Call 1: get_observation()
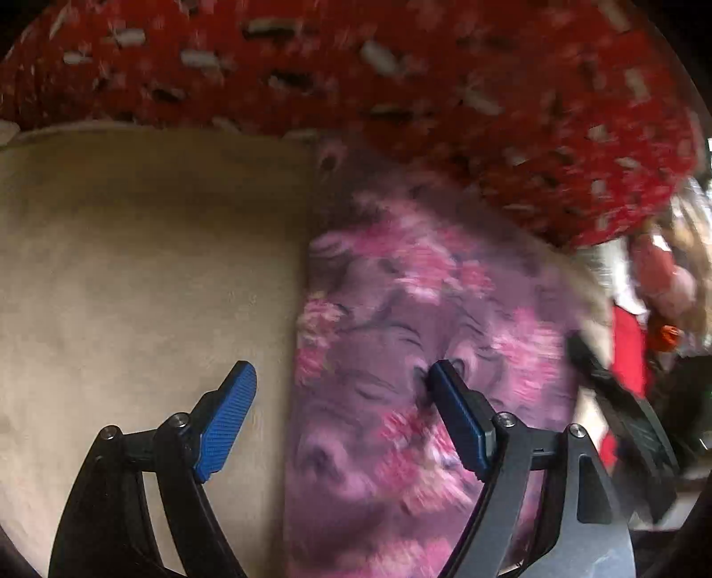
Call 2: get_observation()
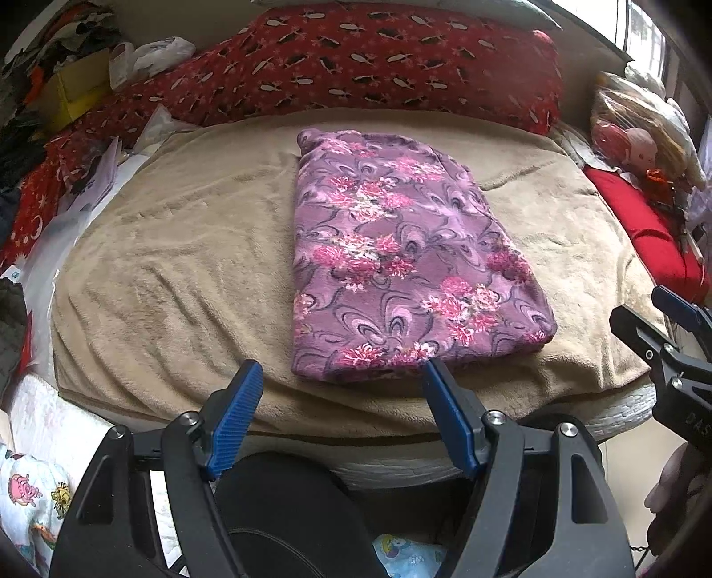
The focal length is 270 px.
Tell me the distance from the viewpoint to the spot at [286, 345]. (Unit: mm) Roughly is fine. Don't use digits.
two hundred twenty millimetres
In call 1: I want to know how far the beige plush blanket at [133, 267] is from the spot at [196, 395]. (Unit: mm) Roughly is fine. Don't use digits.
seventy-one millimetres
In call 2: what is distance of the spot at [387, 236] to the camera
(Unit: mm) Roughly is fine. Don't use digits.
two hundred thirty-three millimetres
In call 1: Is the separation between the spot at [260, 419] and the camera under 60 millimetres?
no
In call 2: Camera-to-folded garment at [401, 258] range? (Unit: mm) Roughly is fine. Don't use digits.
two hundred twenty-four millimetres
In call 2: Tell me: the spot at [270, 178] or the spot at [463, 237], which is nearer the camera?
the spot at [463, 237]
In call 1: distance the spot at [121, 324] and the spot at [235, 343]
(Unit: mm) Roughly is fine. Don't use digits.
sixty millimetres
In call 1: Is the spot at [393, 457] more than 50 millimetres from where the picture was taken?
yes
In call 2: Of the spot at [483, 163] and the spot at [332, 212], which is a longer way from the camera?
the spot at [483, 163]
